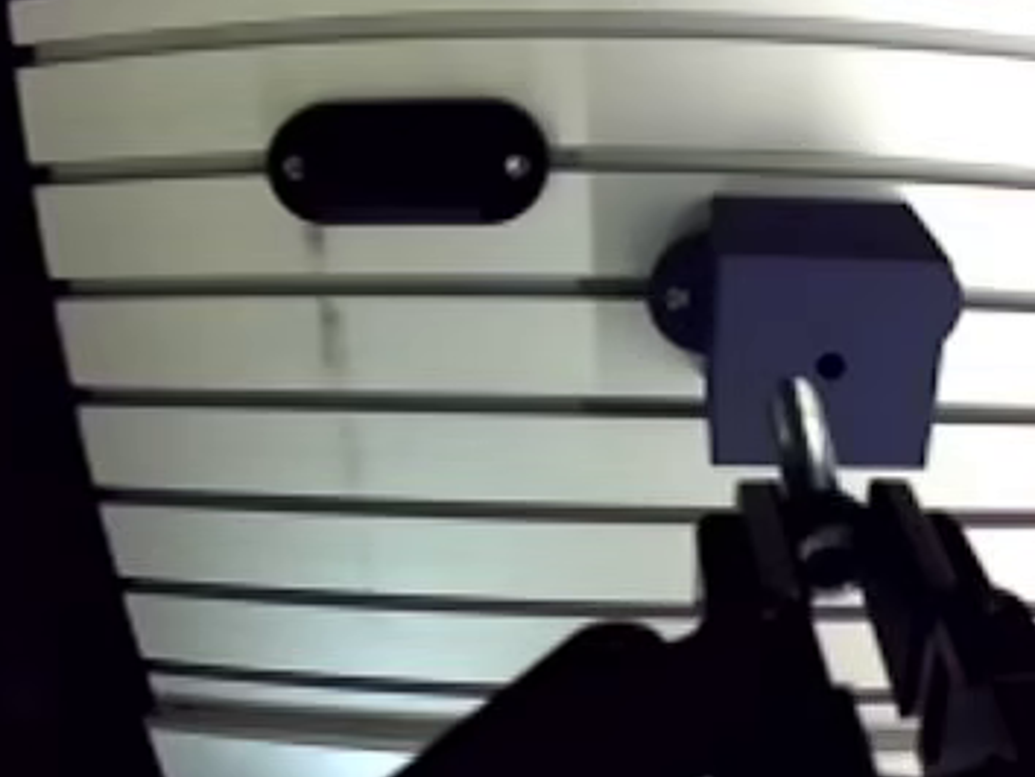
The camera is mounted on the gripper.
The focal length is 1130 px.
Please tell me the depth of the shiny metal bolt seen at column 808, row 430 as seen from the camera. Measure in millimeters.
Around 194mm.
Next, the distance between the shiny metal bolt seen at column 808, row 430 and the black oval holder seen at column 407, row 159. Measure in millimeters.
Just about 243mm.
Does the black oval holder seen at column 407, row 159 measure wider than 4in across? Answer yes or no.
no
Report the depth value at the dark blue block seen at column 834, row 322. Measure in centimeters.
About 35.0cm.
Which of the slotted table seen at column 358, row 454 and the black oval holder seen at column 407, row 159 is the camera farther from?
The slotted table, it's more distant.
